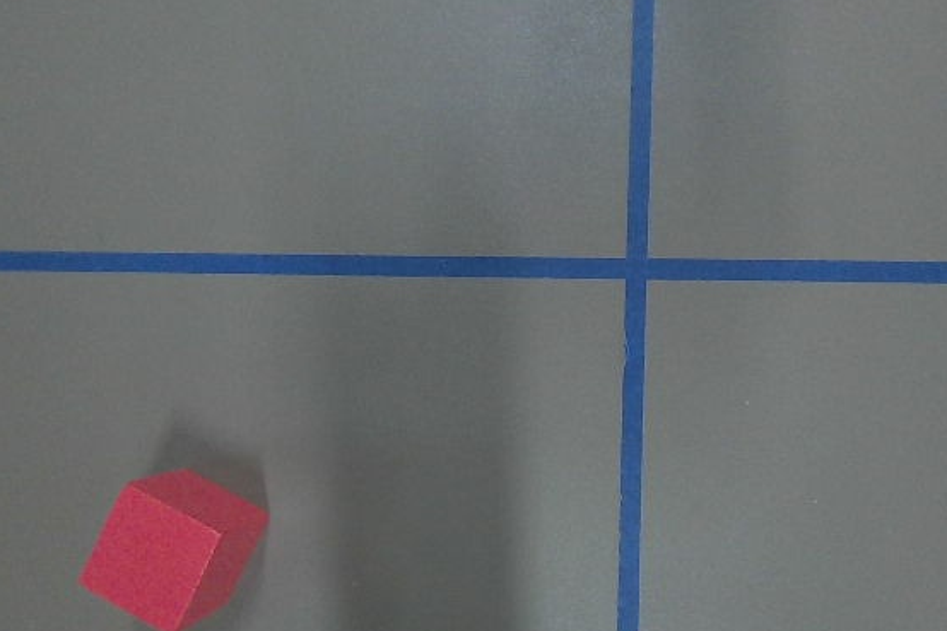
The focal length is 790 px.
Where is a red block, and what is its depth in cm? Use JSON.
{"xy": [178, 539], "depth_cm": 34.1}
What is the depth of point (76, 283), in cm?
39.7
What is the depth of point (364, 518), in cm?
38.6
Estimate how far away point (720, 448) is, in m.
0.37
